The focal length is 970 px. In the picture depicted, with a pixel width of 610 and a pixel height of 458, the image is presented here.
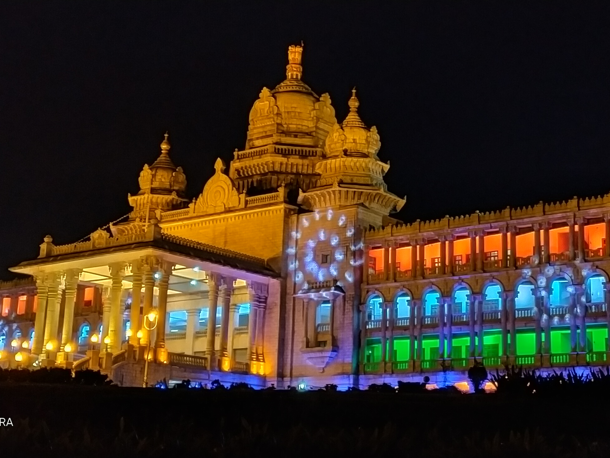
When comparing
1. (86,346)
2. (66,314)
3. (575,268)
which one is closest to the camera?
(575,268)

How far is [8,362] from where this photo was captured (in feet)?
226

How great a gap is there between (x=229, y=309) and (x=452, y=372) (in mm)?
16462

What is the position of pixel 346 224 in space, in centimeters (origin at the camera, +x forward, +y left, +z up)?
(6429, -276, 32)

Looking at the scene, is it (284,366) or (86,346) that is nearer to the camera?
(284,366)

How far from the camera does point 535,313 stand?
56.2 meters

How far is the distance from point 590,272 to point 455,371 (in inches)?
393

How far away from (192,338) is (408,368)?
17895mm

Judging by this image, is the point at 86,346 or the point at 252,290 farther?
the point at 86,346

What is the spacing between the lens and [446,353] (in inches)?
2336

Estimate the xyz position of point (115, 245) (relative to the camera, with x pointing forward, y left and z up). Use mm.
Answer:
(60838, 11632, -982)

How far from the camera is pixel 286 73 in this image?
260ft

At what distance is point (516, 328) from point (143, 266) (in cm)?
2260

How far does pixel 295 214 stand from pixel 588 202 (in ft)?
68.5

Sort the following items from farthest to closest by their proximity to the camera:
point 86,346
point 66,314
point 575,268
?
point 86,346 > point 66,314 > point 575,268

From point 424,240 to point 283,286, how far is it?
10186 mm

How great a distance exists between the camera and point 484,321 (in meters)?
58.6

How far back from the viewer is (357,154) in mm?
65543

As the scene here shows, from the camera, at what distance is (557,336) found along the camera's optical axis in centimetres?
5622

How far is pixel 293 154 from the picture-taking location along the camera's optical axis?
243 feet

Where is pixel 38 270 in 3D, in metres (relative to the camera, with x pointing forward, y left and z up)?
(66.22, 17.66, -2.76)

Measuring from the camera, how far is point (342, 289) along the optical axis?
6312 centimetres
